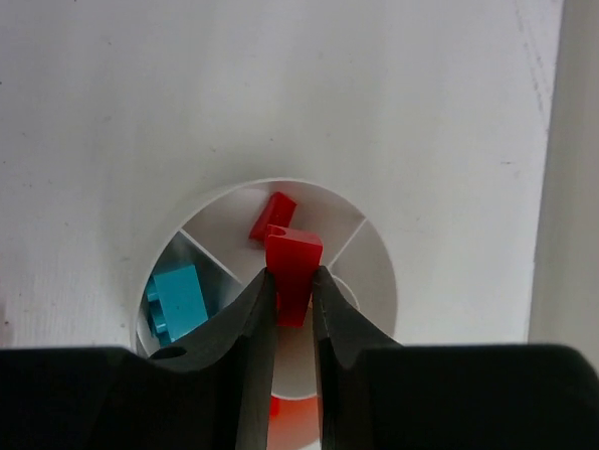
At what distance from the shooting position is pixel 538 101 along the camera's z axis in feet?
1.396

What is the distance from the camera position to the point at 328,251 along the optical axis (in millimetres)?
225

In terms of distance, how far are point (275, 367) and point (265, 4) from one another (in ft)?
0.817

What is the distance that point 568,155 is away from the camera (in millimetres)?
442

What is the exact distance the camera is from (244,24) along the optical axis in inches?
11.14

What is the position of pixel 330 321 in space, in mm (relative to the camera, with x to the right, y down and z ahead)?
(7, 22, 91)

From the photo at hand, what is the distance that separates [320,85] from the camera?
311mm

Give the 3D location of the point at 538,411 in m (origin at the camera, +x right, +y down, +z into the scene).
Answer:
(0.019, 0.015, 0.031)

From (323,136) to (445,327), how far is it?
0.224 m

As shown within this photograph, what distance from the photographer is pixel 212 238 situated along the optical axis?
276mm

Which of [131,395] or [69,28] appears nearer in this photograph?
[131,395]

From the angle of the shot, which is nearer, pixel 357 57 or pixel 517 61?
pixel 357 57

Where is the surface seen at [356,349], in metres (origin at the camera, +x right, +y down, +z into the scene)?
(0.011, 0.023, 0.074)

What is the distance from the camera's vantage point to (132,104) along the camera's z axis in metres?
0.255

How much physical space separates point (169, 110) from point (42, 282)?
13.2 centimetres

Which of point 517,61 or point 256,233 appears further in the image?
point 517,61

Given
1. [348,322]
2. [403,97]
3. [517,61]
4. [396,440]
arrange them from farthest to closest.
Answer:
[517,61] > [403,97] > [348,322] > [396,440]

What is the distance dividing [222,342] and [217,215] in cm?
20.5

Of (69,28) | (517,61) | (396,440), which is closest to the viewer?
(396,440)

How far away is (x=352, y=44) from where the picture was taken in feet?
1.053

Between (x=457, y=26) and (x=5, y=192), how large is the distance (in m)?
0.387

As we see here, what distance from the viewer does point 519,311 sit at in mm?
435

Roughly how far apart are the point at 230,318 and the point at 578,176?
0.477 metres
